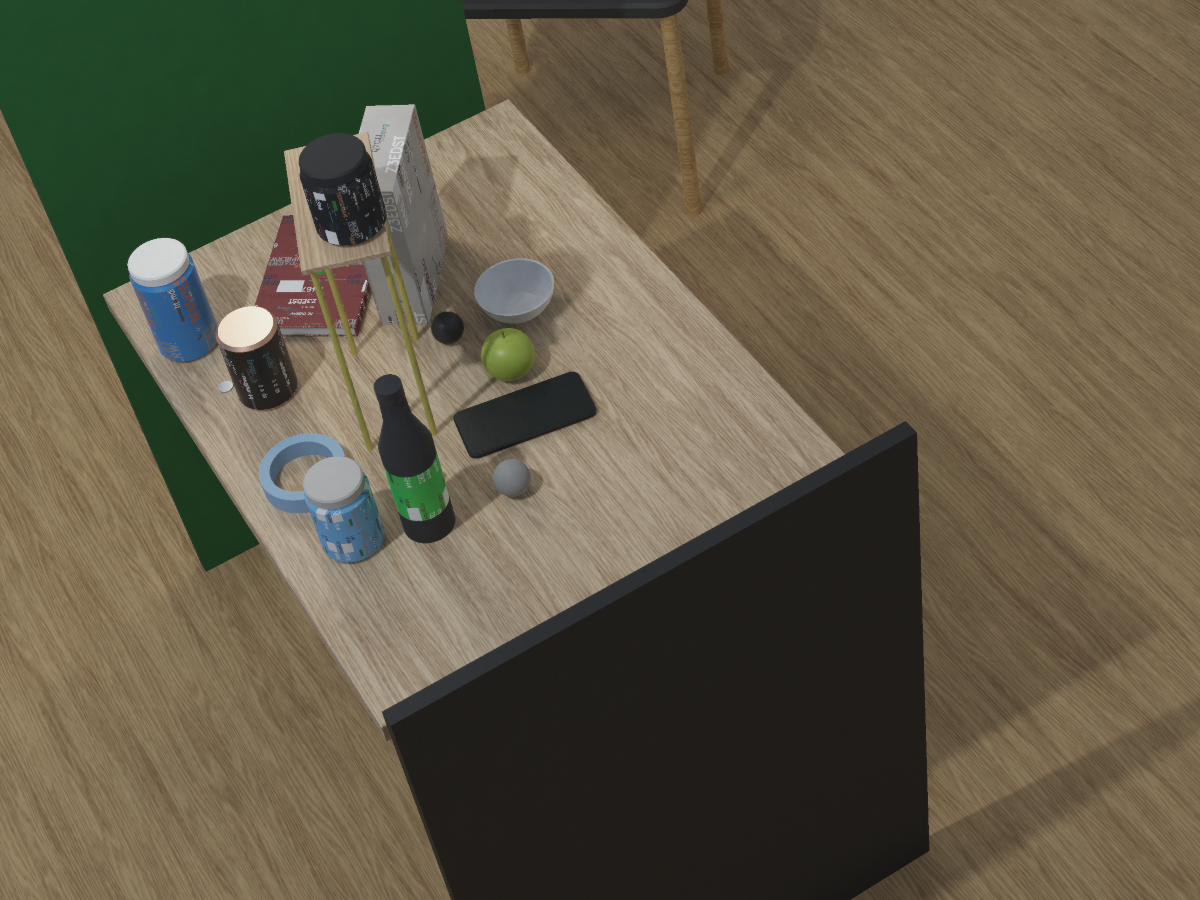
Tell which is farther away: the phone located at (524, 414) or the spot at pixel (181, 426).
the spot at pixel (181, 426)
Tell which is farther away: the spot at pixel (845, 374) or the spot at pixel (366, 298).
the spot at pixel (845, 374)
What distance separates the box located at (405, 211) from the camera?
2.51 meters
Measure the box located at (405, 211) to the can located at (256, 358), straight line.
0.25 meters
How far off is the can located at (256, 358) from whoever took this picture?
2.49 meters
